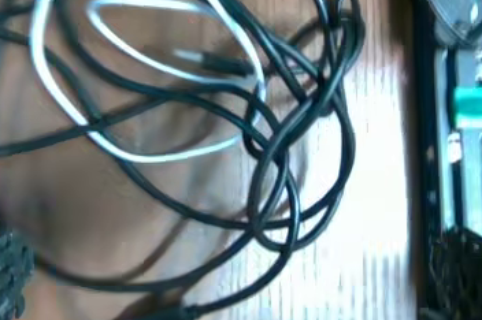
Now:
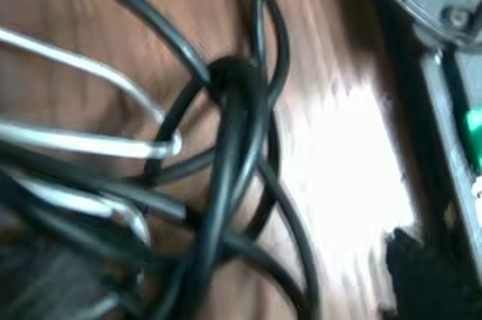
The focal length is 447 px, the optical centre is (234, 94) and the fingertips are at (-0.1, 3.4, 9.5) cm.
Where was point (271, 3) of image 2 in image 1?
out of view
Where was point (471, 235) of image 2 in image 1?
[441, 164]
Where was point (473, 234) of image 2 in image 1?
[442, 163]
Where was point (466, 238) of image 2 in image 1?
[437, 166]
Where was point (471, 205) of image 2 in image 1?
[445, 146]
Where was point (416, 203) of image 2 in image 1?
[410, 144]
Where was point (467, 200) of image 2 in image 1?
[443, 142]
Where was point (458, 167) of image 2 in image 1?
[442, 121]
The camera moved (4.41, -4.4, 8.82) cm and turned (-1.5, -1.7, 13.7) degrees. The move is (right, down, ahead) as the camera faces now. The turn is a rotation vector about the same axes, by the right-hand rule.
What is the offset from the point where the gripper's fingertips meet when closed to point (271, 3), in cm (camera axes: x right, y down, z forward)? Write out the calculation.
Match in image 1: out of view, so can't triangulate
Estimated depth ~ 16.4 cm
Right of the camera = (x - centre x) * depth / focal length = (271 - 234) * 16.4 / 447 = 1.4 cm
Down from the camera = (y - centre y) * depth / focal length = (3 - 94) * 16.4 / 447 = -3.3 cm
Offset = (right, down, depth) - fingertips = (1.4, -3.3, 16.4) - (-0.1, 3.4, 9.5) = (1.5, -6.7, 6.9) cm
Would the fingertips close on that exact spot? no
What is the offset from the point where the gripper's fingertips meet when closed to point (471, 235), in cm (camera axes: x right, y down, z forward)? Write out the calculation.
Match in image 1: (441, 164)
Lens distortion: small
With the camera's turn undone = (441, 164) rotated by (1.5, 1.7, -13.7) degrees = (466, 100)
Disparity in y = 100 - 235 = -135 px
Pixels from centre = 100 - 94 = 6 px
Depth = (focal length * move down - pixels from centre * move ahead) / disparity = (447 * (-4.4) - 6 * 8.82) / (-135) = (-1966.8 - 52.92) / (-135) = -2019.72 / (-135) = 15.0 cm
Right of the camera ~ 8.1 cm
Down from the camera ~ 4.8 cm
Offset = (right, down, depth) - fingertips = (8.1, 4.8, 15.0) - (-0.1, 3.4, 9.5) = (8.2, 1.4, 5.5) cm
Would the fingertips close on that exact spot? no
